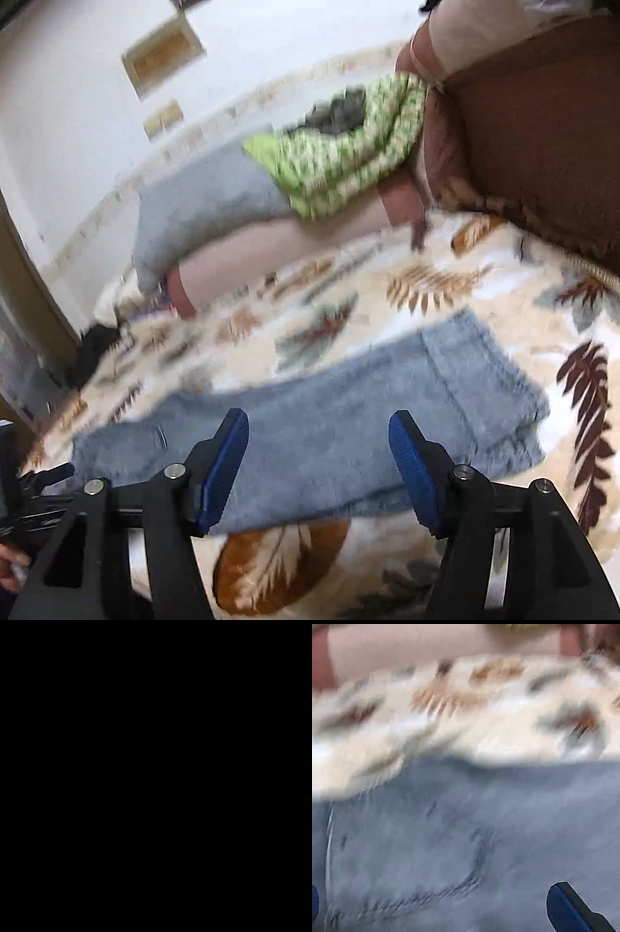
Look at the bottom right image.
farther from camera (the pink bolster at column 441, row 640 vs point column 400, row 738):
pink bolster at column 441, row 640
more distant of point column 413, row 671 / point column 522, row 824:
point column 413, row 671
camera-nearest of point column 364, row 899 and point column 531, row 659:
point column 364, row 899
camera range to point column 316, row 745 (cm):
37.6
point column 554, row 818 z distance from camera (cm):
23.6
